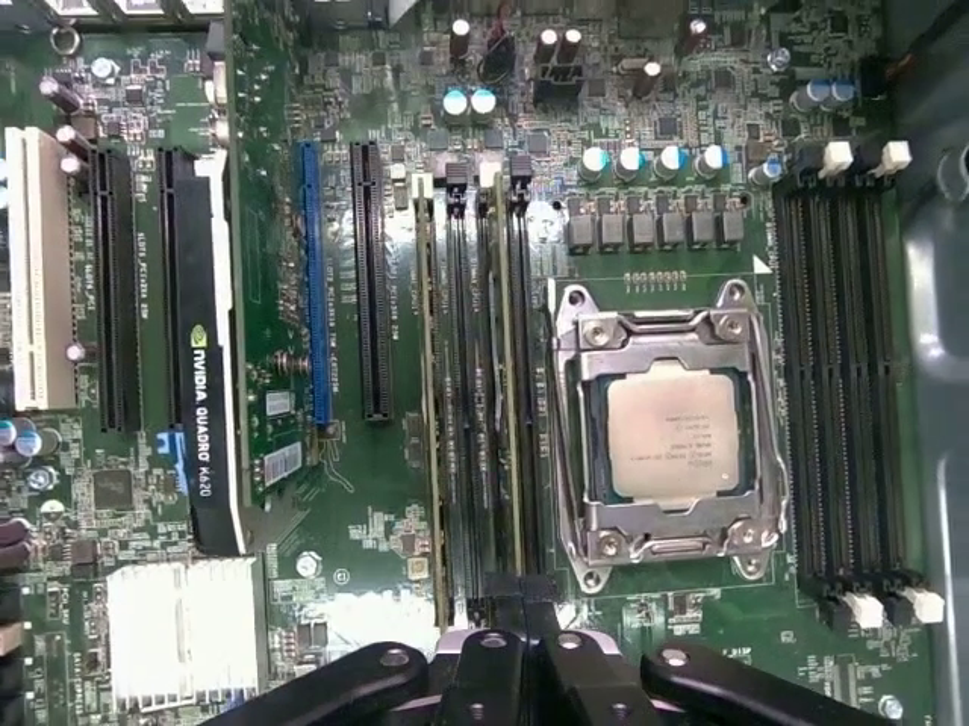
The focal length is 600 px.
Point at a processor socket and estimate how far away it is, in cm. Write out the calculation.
Position in the image: (671, 472)
Opposite edges: (553, 438), (774, 423)
Size in the image = sqrt((774 - 553)**2 + (438 - 423)**2) = 222 px
True size ~ 7.5 cm
Distance = focal length * true size / size in the image = 600 * 7.5 / 222 = 20.3 cm
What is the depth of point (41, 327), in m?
0.178
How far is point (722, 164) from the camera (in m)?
0.199
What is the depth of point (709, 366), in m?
0.198
